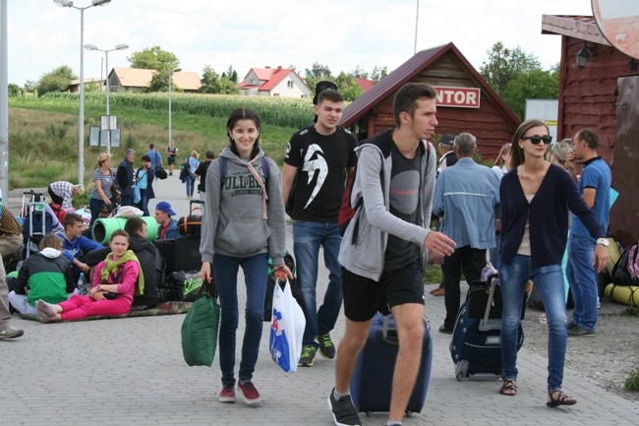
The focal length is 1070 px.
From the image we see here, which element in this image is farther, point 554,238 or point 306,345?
point 306,345

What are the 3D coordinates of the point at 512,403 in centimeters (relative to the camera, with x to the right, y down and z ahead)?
(124, 123, 691)

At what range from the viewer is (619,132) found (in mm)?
13359

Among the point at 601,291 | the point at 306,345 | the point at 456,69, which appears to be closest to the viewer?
the point at 306,345

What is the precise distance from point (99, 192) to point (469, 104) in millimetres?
11290

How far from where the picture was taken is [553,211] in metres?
6.89

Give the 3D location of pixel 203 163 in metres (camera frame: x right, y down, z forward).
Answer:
(-2.04, -0.86, 18.81)

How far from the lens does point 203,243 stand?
21.7 feet

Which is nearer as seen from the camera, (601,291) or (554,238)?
(554,238)

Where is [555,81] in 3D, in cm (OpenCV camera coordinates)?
(1338, -746, 6075)

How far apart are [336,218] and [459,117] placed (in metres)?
19.0

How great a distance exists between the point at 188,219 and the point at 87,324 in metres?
2.53

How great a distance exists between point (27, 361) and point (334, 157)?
2.88 m

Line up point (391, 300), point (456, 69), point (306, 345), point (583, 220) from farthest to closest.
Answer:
point (456, 69) → point (306, 345) → point (583, 220) → point (391, 300)

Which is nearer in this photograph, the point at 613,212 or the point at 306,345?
the point at 306,345

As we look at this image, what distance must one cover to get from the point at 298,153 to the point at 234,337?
5.99 feet

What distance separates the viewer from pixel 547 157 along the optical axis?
435 inches

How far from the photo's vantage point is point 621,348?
920 centimetres

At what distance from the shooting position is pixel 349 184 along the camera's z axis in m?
6.25

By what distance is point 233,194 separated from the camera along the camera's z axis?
22.0 feet

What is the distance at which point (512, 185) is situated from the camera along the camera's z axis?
7.02 metres

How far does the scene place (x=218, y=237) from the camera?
21.9ft

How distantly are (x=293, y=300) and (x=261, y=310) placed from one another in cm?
24
